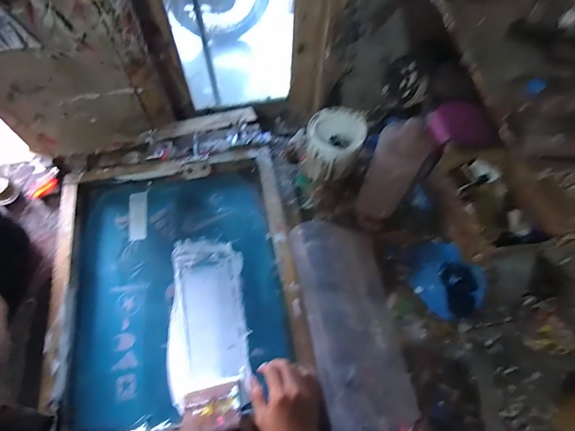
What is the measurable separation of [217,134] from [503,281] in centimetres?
68.2

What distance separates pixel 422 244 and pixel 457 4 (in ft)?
1.346

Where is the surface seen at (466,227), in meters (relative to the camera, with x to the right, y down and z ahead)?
(0.339, 0.025, 0.657)

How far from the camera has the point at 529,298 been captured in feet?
2.048

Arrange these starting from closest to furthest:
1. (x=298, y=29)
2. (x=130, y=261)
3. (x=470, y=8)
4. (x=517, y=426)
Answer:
(x=470, y=8) → (x=517, y=426) → (x=130, y=261) → (x=298, y=29)

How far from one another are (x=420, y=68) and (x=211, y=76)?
53.8cm

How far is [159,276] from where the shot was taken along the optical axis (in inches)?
25.18

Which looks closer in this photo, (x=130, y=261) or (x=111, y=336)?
(x=111, y=336)

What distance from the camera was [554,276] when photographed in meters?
0.638

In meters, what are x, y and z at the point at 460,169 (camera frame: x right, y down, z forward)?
(0.351, -0.093, 0.709)

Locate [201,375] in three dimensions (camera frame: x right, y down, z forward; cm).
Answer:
(-15.1, 28.0, 55.5)

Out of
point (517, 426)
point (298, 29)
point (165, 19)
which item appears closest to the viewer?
point (517, 426)

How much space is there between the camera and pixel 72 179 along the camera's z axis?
27.27 inches

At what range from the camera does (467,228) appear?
2.154ft

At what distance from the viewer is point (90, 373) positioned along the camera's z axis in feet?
1.768

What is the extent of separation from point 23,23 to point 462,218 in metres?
0.884

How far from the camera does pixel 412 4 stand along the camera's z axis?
2.353 ft

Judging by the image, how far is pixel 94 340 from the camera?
0.567 metres

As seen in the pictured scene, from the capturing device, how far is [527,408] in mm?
542

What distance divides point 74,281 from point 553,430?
2.770ft

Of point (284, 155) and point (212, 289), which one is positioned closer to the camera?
point (212, 289)

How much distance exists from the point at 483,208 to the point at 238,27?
5.318ft

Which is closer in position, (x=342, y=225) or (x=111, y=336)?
(x=111, y=336)
